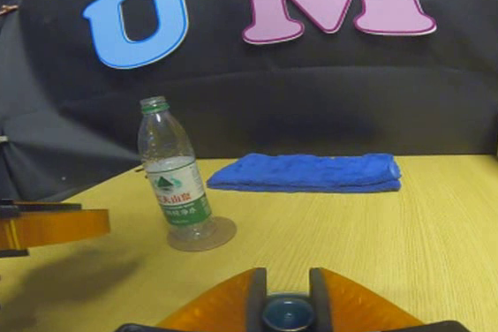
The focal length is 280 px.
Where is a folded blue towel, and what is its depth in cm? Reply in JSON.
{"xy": [306, 171], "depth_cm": 54.7}
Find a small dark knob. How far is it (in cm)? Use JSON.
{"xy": [287, 313], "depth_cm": 10.2}
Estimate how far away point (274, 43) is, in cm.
53.1
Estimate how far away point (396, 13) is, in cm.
45.8
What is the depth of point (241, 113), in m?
0.627
